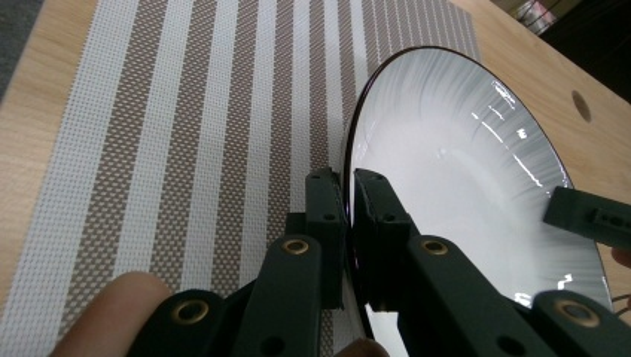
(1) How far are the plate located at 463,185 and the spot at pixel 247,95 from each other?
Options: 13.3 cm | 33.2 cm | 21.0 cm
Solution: 13.3 cm
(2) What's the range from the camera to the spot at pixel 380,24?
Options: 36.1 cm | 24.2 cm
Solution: 24.2 cm
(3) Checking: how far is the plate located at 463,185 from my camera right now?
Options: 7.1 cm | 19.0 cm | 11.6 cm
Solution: 19.0 cm
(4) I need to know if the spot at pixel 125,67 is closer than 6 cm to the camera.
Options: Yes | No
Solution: No
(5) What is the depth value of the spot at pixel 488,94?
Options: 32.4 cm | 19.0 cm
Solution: 19.0 cm
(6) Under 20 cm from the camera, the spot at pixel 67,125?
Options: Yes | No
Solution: Yes
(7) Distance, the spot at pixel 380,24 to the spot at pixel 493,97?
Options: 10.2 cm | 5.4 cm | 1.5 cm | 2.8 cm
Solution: 10.2 cm
